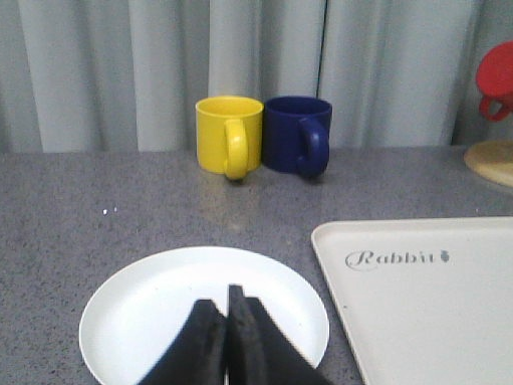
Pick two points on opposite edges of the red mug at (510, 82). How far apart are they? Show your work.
True size ≈ 7.8 cm
Endpoints: (510, 41), (510, 112)
Size in the image = 112 − 41 = 71 px
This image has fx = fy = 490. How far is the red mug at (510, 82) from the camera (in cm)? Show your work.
Depth = focal length × true size / size in the image = 490 × 7.8 / 71 = 53.8 cm
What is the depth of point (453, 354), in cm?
36.1
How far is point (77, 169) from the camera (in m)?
0.66
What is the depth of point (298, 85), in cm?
67.5
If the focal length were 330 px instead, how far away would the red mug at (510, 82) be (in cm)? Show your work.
Depth = focal length × true size / size in the image = 330 × 7.8 / 71 = 36.3 cm
